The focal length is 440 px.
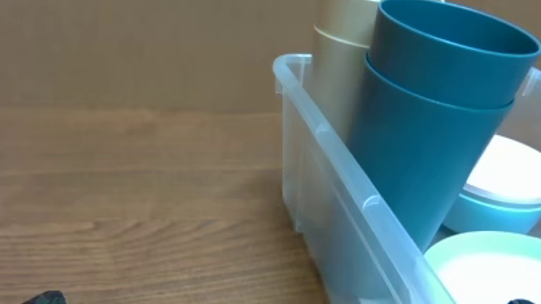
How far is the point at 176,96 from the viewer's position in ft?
1.992

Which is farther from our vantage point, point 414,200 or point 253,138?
point 253,138

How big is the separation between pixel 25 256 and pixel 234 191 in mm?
189

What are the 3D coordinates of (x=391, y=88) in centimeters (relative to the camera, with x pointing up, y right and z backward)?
(3.4, 6.6, -23.6)

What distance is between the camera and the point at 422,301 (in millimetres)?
161

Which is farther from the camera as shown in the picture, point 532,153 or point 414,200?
point 532,153

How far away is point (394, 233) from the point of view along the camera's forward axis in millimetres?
196

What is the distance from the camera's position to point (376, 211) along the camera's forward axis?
0.209 metres

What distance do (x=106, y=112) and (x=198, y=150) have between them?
0.161m

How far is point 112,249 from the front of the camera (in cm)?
35.9

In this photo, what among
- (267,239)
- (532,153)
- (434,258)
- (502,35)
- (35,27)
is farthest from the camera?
(35,27)

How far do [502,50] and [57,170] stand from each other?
415 millimetres

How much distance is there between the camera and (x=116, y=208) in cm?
40.7

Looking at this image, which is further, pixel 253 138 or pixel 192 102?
pixel 192 102

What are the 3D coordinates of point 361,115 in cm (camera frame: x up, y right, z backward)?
(2.2, 5.6, -26.7)

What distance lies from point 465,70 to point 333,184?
3.60 inches

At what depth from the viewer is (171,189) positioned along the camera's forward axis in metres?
0.440

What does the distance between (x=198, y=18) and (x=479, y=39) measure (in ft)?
1.248

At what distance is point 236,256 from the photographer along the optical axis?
0.362m

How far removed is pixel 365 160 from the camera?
270 millimetres

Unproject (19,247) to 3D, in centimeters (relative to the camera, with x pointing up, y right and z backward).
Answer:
(-7.6, -19.9, -35.3)

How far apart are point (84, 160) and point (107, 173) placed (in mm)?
39

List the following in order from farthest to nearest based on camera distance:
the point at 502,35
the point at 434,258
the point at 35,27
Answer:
the point at 35,27 → the point at 434,258 → the point at 502,35
